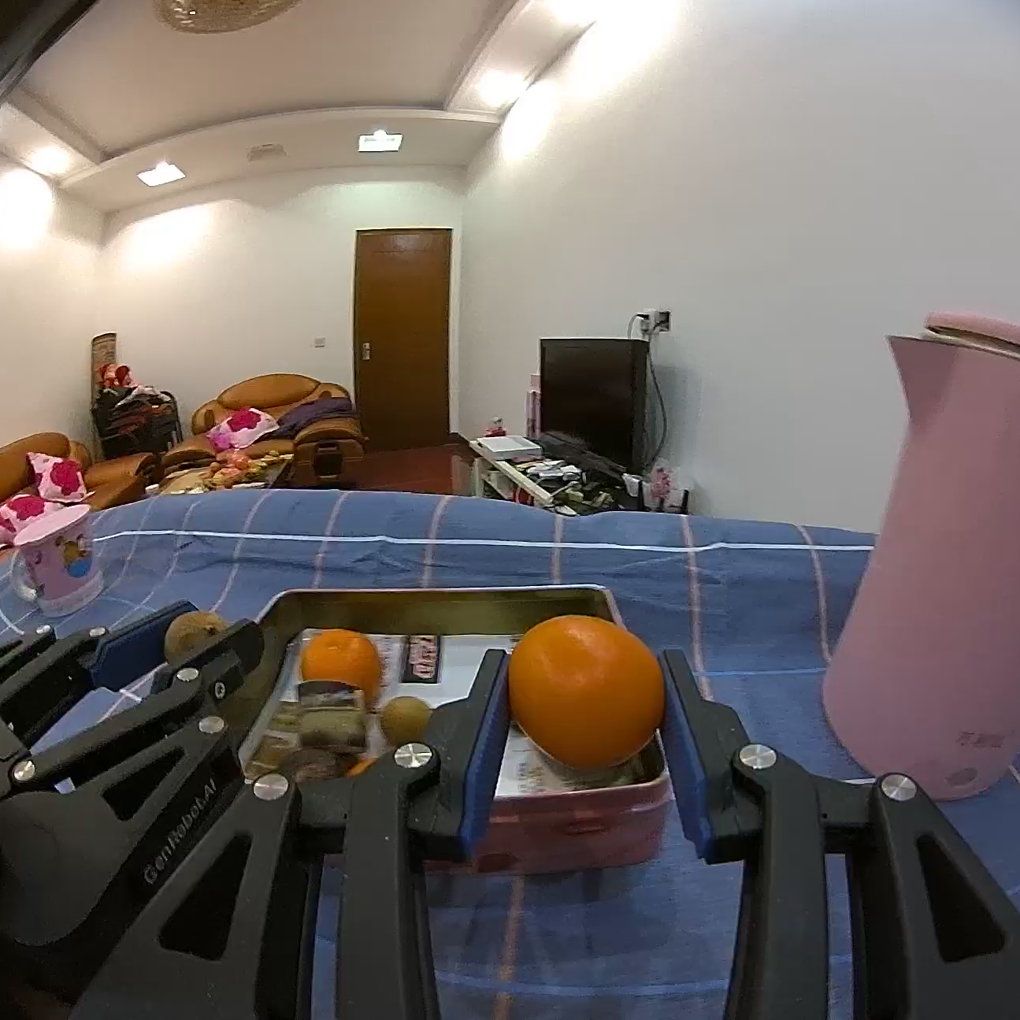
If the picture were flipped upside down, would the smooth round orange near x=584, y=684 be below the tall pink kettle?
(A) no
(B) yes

A

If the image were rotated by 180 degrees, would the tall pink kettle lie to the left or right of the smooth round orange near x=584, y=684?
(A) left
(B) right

A

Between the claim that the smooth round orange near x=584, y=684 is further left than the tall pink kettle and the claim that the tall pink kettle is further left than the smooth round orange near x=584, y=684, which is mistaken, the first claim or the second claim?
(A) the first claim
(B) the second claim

B

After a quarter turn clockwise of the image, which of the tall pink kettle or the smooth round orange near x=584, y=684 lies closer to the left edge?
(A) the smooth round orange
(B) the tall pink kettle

A

